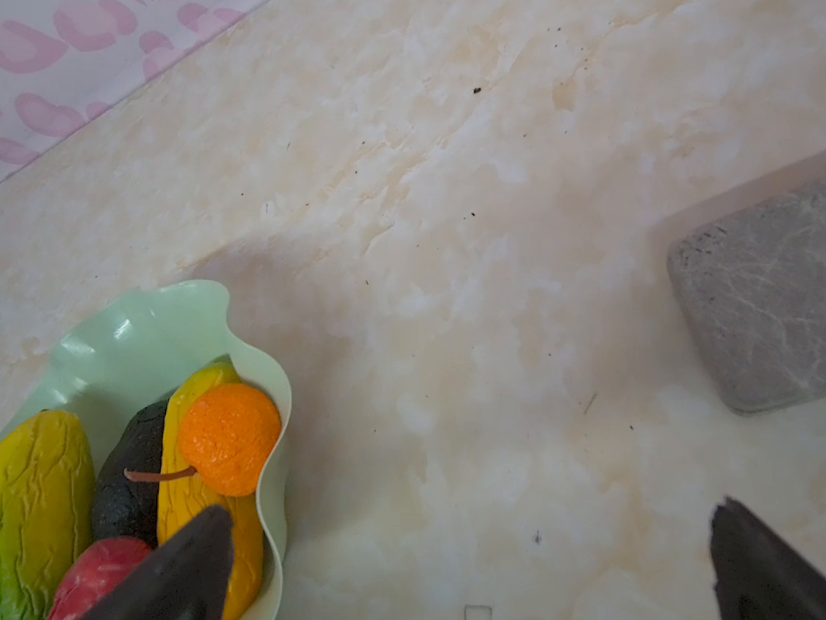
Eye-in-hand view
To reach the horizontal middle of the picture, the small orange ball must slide right.
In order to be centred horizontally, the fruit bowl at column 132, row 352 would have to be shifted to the right.
